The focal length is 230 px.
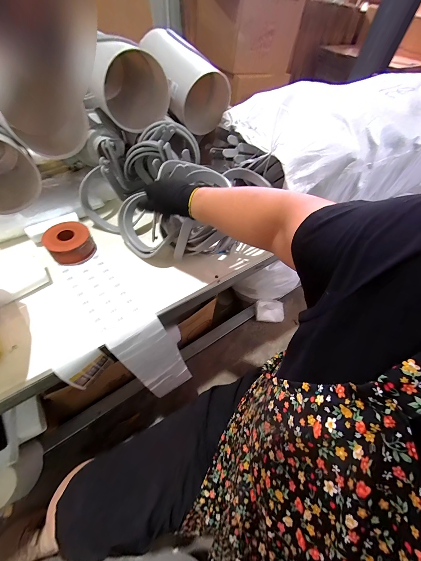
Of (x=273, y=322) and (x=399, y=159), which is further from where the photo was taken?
(x=273, y=322)

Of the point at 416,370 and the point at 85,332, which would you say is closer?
the point at 416,370

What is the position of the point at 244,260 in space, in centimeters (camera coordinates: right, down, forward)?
(8.9, -5.1, 60.0)

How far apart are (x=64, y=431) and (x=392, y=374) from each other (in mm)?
907

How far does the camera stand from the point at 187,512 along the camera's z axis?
0.356 meters

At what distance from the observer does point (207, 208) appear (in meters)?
0.395

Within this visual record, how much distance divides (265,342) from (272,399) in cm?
74.8

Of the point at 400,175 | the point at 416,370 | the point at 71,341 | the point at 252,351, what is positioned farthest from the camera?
the point at 252,351

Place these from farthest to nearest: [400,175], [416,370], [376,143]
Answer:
[400,175] → [376,143] → [416,370]

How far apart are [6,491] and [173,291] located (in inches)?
25.43

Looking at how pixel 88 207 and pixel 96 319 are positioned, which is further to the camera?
pixel 88 207

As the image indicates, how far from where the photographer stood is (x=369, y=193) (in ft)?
2.078

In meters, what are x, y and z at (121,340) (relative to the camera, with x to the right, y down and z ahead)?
(-0.174, 0.117, 0.453)

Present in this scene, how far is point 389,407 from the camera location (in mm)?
145

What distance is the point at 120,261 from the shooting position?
1.860 ft

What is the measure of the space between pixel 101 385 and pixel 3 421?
0.839ft

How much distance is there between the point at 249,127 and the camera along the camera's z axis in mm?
600

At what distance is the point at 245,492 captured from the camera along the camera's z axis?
0.939ft

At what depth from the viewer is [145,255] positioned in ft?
1.861

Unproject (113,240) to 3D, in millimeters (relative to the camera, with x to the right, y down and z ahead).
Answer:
(-253, -105, 607)

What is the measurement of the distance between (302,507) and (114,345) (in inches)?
14.67

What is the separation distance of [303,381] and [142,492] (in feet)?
1.067

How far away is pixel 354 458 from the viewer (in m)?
0.164
